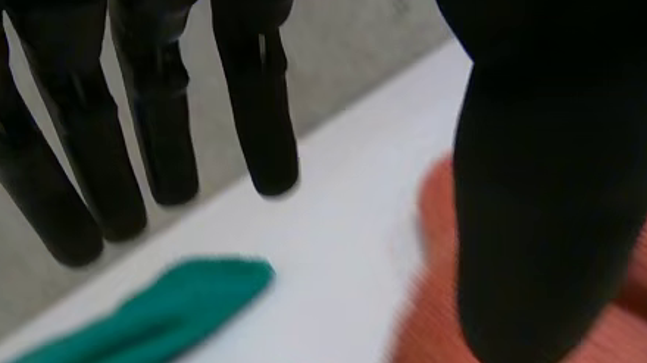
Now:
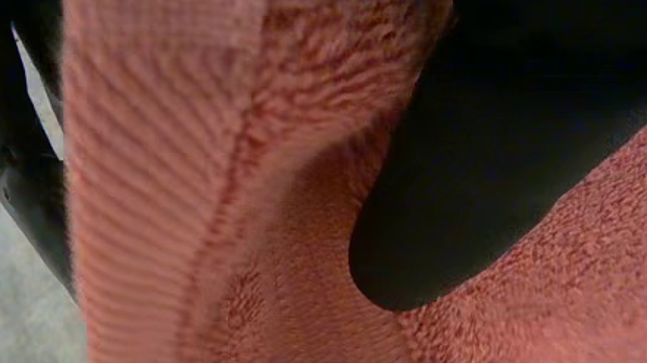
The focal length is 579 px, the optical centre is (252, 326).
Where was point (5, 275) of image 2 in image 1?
out of view
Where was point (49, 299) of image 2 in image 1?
out of view
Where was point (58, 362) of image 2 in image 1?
out of view
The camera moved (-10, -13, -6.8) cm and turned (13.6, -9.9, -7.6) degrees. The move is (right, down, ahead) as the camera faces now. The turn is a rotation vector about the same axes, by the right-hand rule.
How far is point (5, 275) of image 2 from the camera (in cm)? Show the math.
Same point in image 1: out of view, so can't triangulate
Estimated depth ≈ 69.5 cm
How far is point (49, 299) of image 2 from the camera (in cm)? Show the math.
Same point in image 1: out of view, so can't triangulate
Estimated depth ≈ 69.5 cm
